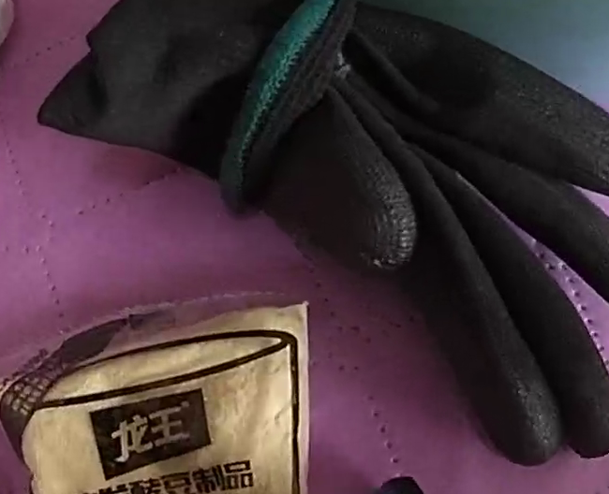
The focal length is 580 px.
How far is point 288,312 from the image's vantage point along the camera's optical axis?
119 millimetres

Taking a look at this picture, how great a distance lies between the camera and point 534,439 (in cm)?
10.7

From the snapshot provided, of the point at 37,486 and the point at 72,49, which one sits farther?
the point at 72,49

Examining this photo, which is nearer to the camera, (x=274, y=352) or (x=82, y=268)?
(x=274, y=352)

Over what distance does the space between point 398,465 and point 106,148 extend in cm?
10.8

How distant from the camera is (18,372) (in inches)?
4.50

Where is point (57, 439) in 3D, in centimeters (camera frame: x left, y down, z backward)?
(4.9, 3.8, -10.3)

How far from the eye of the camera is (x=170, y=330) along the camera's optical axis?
118 millimetres

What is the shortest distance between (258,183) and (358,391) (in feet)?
0.17

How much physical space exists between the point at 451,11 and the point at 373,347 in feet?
0.26

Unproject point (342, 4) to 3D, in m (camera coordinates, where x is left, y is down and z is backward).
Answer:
(-0.010, -0.051, -0.114)

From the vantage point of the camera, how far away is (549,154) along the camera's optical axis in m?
0.11

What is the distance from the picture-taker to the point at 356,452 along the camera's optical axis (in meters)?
0.12

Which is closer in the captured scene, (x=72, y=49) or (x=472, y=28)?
(x=472, y=28)

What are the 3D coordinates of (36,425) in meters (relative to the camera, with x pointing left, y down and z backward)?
(0.054, 0.036, -0.103)

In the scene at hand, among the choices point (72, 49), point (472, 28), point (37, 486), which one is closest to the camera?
point (37, 486)

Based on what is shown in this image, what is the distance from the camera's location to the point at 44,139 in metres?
0.14

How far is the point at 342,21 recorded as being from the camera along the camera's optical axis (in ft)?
0.37

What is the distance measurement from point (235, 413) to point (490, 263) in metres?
0.06

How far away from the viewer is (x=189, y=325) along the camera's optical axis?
0.391ft

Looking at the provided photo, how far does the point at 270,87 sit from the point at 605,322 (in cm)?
10.0

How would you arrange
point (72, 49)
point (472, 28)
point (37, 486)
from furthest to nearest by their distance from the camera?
point (72, 49), point (472, 28), point (37, 486)

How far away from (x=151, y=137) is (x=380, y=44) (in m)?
0.05
